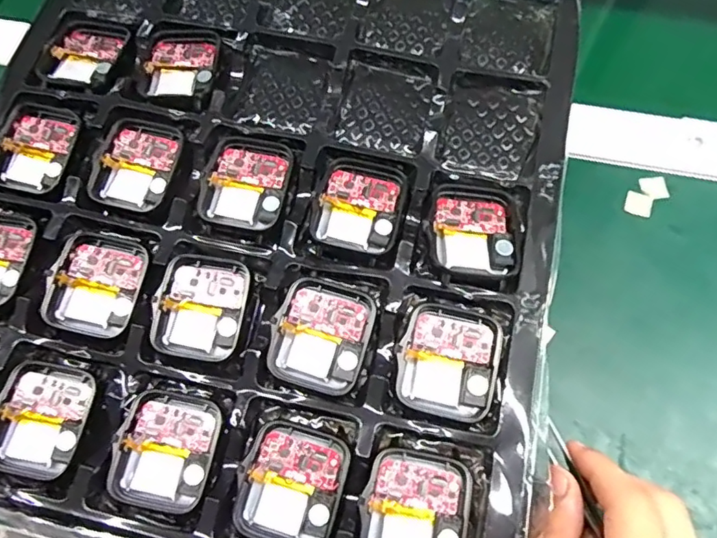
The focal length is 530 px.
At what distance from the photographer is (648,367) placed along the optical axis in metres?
0.309

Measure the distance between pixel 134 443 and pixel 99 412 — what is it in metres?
0.019

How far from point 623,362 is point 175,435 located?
250mm

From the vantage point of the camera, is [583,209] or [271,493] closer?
[271,493]

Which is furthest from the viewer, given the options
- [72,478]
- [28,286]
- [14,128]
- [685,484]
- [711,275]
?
[711,275]

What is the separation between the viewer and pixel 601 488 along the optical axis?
0.234 metres

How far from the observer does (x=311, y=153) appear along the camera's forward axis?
9.41 inches

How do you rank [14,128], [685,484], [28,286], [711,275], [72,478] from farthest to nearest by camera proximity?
[711,275] → [685,484] → [14,128] → [28,286] → [72,478]

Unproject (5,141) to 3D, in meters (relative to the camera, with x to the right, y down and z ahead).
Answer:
(-0.163, -0.058, 0.244)

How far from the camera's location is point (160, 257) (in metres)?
0.221

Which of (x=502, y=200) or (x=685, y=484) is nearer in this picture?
(x=502, y=200)

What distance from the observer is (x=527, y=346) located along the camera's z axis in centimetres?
20.4

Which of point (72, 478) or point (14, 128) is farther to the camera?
point (14, 128)

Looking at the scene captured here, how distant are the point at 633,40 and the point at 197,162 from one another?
786 millimetres

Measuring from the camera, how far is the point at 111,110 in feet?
0.809

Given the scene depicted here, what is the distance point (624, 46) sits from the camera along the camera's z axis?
32.02 inches

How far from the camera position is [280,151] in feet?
0.793

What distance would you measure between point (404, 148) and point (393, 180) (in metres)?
0.022

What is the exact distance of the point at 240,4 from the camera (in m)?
0.284

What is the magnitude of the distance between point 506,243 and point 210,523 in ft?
0.518

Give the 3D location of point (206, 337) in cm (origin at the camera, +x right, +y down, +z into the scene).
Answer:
(-6.2, 2.8, 21.3)

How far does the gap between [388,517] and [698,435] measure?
0.671 ft

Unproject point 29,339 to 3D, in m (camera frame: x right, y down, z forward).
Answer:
(-0.134, 0.029, 0.211)
